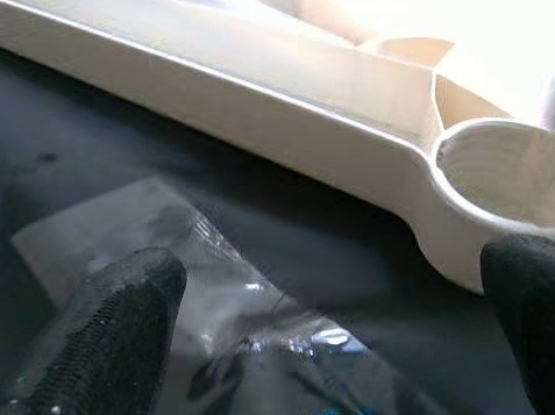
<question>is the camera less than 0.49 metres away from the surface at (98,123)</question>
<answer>yes</answer>
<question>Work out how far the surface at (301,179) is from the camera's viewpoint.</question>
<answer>about 0.188 metres</answer>
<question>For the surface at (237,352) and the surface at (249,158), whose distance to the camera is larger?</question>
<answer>the surface at (249,158)</answer>
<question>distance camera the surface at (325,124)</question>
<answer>about 0.160 metres</answer>
